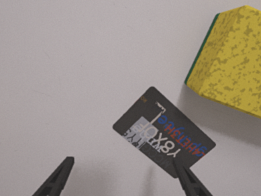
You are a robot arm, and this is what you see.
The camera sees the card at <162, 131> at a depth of 0.172 m.
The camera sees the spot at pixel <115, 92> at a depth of 0.162 m.
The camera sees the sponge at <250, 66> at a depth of 0.118 m.
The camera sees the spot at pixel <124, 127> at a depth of 0.171 m.
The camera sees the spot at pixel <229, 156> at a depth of 0.182 m.
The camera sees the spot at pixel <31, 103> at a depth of 0.164 m.
